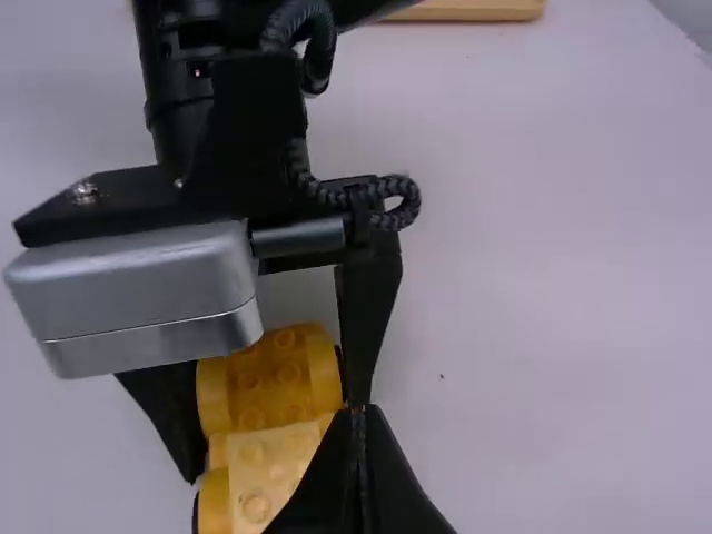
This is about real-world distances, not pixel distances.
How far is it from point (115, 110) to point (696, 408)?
383 millimetres

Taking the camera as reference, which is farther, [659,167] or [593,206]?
[659,167]

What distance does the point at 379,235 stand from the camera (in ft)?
0.463

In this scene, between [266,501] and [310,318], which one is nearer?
[266,501]

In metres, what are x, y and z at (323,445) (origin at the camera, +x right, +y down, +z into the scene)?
(-0.006, 0.030, 0.074)

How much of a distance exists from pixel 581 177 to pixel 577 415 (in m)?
0.167

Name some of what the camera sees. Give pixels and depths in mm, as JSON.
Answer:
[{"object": "pale brick", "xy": [268, 473], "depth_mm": 144}]

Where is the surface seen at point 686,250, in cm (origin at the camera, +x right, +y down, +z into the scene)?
(20.1, -1.3, 26.3)

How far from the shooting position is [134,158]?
271mm

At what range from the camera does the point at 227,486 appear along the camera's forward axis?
0.146m

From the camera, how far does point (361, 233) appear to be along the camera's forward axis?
133 millimetres

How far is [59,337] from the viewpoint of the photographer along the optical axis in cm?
10.6

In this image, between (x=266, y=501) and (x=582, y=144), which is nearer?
(x=266, y=501)

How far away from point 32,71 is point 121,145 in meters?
0.111

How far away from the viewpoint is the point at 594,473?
0.187 m

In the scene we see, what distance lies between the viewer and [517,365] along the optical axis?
213 mm

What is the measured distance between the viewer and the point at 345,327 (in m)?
0.153

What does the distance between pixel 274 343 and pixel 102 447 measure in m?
0.083
